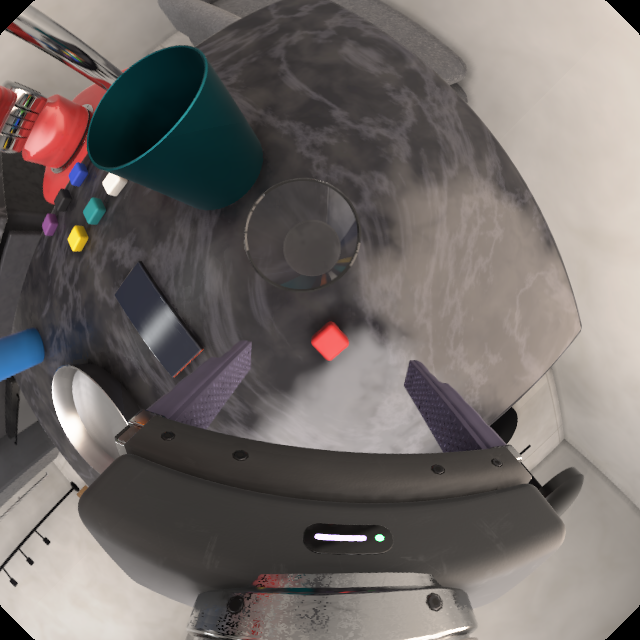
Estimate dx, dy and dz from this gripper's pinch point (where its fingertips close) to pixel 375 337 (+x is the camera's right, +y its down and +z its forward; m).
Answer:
(0.049, -0.019, 0.055)

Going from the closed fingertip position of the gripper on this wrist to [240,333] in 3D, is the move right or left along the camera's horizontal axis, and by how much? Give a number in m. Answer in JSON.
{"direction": "left", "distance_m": 0.092}

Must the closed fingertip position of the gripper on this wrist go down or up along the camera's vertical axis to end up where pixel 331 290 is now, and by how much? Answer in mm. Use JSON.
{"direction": "up", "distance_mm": 65}

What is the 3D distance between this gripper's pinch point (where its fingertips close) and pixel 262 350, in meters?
0.092

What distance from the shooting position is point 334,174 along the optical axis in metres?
0.228

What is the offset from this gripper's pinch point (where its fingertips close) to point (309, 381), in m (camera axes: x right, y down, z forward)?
(-0.019, 0.029, 0.067)

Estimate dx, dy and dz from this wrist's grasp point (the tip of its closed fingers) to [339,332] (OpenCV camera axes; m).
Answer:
(0.010, -0.025, 0.037)

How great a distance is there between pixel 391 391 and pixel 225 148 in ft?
0.917

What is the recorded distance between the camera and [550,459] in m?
1.323

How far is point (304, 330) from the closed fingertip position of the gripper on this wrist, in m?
0.066

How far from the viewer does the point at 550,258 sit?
0.233 meters

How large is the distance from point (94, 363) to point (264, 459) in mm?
391

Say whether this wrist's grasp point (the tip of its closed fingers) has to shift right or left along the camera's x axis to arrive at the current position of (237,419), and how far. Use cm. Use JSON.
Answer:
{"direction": "left", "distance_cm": 10.7}

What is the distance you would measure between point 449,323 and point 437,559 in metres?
0.254

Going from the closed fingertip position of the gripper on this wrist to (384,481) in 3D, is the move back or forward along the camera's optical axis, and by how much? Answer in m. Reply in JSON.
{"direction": "back", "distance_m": 0.146}

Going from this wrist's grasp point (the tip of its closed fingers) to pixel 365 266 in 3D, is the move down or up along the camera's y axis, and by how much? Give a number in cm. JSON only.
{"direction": "up", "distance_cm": 8.9}

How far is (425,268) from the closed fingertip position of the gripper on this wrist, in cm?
13.9

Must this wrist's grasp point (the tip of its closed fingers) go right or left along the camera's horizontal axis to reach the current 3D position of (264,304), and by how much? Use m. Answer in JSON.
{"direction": "left", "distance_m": 0.064}

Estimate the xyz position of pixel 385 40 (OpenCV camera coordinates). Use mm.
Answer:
(84, -359, 182)

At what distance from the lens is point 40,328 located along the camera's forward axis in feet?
0.905
